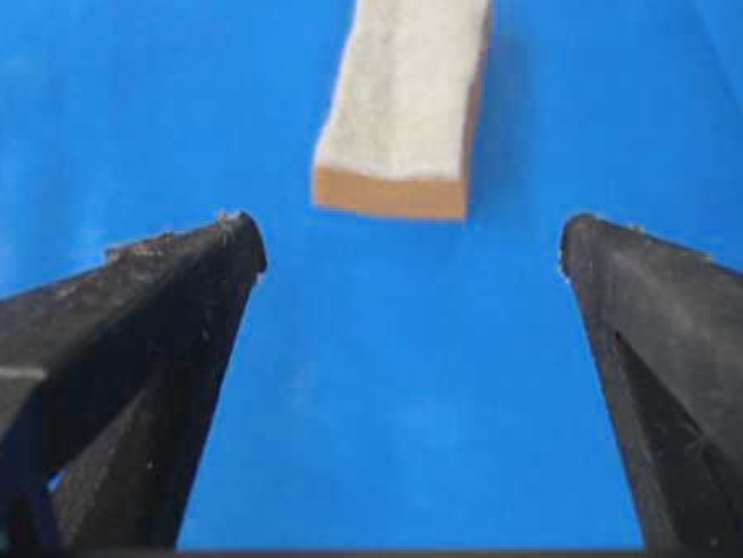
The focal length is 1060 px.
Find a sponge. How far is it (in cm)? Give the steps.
Location: (406, 95)
Endpoints: (335, 85), (476, 104)
Apparent size = √((476 − 335)² + (104 − 85)²) = 142 px
True size ≈ 5.5 cm
Distance = focal length × true size / apparent size = 1060 × 5.5 / 142 = 41.1 cm
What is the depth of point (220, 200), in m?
0.420
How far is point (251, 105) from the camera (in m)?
0.449
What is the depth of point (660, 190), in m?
0.415
